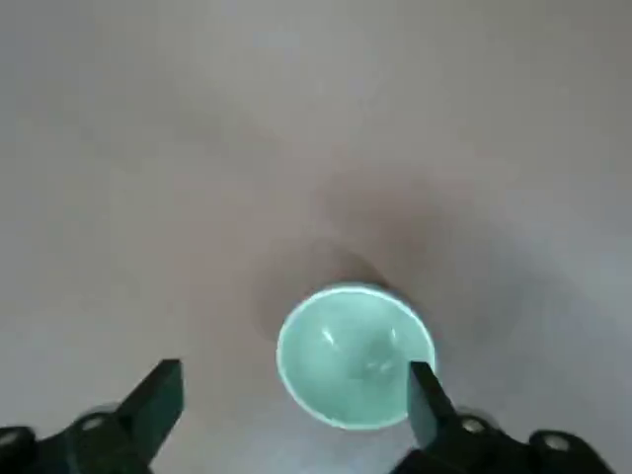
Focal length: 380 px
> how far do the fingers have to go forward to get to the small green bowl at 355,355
18.6 centimeters.
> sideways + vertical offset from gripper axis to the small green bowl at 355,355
4.0 centimeters to the right, 7.7 centimeters down.
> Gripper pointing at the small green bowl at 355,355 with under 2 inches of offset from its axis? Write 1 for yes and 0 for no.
0
